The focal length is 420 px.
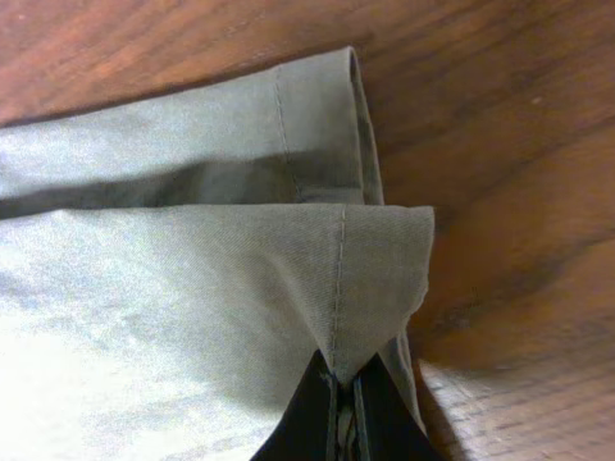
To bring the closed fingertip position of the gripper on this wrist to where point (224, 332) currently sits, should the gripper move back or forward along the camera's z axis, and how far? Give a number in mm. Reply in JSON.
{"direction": "forward", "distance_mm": 29}

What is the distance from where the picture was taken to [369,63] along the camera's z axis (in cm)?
11.0

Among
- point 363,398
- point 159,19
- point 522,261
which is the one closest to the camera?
point 363,398

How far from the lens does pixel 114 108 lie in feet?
0.432

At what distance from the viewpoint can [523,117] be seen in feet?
0.325

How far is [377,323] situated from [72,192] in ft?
0.346

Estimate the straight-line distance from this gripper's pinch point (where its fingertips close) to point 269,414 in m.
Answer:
0.039

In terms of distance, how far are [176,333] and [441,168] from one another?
0.091 m

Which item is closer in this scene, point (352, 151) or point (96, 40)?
point (352, 151)

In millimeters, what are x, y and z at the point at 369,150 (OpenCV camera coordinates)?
(17, -21, 110)

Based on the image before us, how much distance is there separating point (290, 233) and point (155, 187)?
0.157 feet

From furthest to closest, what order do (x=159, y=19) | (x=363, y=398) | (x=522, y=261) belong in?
(x=159, y=19), (x=522, y=261), (x=363, y=398)

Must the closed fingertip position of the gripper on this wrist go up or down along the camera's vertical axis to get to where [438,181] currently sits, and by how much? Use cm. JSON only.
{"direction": "up", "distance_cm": 4.7}

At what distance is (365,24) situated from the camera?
0.109 metres

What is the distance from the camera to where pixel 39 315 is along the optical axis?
142mm

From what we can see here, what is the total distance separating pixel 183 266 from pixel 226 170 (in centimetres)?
3.0

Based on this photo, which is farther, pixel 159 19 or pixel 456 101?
pixel 159 19

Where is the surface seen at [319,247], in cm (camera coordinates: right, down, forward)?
(0.3, 0.4, 10.5)

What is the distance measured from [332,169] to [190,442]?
95mm

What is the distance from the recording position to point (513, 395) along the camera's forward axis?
4.10 inches

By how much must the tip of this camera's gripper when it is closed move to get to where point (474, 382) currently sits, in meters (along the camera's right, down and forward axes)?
(0.036, 0.006, 0.012)

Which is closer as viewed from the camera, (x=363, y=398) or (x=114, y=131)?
(x=363, y=398)

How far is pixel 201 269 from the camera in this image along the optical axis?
0.400ft

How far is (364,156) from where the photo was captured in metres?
0.110

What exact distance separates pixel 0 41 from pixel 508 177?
0.164m

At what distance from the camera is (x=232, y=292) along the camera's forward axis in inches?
4.75

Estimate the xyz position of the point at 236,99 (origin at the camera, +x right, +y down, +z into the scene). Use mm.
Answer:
(-20, -37, 119)
